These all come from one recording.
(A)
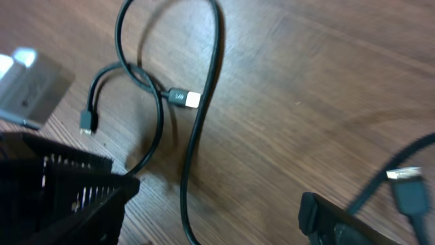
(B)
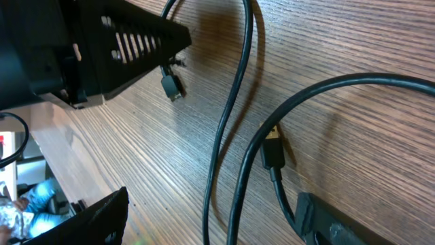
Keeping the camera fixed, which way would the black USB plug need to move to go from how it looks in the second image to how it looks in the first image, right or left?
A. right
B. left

B

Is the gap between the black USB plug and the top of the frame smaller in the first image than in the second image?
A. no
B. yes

B

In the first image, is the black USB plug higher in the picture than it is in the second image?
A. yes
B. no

A

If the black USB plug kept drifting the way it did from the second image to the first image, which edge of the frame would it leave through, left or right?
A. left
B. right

A

